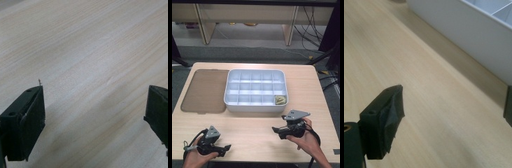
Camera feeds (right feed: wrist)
- What's the depth to point 499,45 (centimeters)?
- 15.4 cm
- What's the depth of point 396,45 in this frame (centimeters)?
- 24.4 cm
- Between point 438,86 and point 417,86, what's the distance (centimeters)?
- 2.7 cm
- camera to point 429,82 longer than camera to point 509,62? Return a boolean.
- True
- Calculate the distance from point 499,45 to point 396,45. In centimeters, please.
- 15.6 cm
- How far does point 509,62 sit from point 429,82 (centimeters)?
- 10.0 cm
